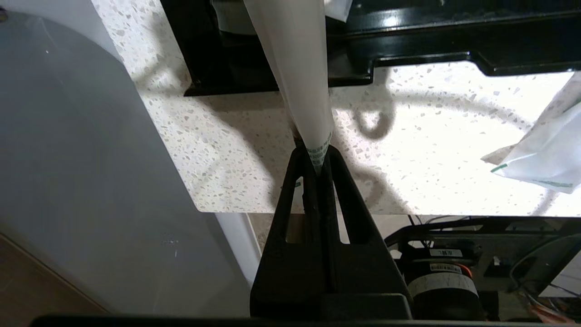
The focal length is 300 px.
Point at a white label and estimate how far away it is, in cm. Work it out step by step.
Location: (436, 252)
Opposite edges: (430, 252), (461, 252)
Span in pixels = 461 - 430 = 31 px
Physical span ≈ 4.1 cm
Distance = focal length · physical span / span in pixels = 300 · 4.1 / 31 = 39.7 cm
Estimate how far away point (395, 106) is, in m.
0.187
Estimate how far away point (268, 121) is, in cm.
20.6
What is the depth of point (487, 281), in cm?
44.4
